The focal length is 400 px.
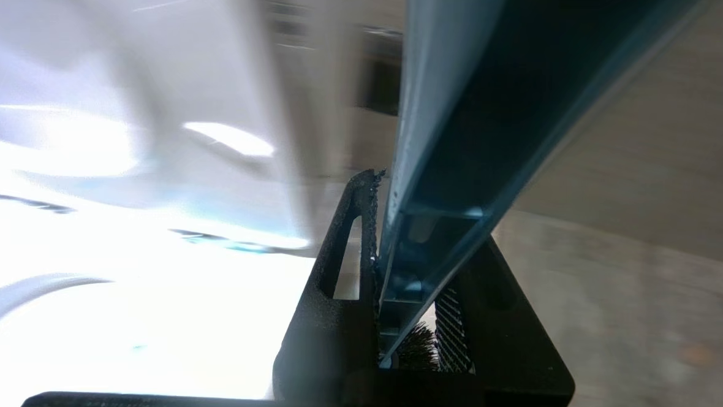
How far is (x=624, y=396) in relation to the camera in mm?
737

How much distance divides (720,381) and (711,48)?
0.673 m

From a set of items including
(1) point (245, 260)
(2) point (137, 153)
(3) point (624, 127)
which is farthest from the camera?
(3) point (624, 127)

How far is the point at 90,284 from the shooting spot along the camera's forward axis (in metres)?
0.411

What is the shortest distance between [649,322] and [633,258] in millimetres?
138

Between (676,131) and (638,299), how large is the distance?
16.33 inches

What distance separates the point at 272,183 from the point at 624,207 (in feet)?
2.522

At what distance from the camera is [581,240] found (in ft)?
2.890

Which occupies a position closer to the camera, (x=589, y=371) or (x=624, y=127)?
(x=624, y=127)

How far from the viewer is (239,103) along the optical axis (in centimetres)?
24.4

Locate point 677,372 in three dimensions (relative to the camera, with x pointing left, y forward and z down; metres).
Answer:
(-0.623, 0.756, 0.334)

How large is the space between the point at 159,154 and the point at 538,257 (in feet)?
2.622

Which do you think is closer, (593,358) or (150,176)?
(150,176)

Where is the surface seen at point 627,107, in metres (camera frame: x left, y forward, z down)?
(-0.385, 0.561, -0.139)

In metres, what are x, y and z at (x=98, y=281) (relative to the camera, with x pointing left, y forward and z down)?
(0.278, 0.412, 0.083)

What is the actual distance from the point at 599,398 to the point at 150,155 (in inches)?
33.81

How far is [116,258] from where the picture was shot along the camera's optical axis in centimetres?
41.1

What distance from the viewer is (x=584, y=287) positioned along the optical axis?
0.833m

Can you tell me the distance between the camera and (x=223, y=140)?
0.274 metres

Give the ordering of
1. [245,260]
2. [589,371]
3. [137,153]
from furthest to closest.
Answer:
[589,371]
[245,260]
[137,153]

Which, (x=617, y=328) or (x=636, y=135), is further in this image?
(x=617, y=328)

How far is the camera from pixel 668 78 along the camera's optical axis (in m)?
0.502

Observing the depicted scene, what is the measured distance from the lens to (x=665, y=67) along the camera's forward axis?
0.492 m
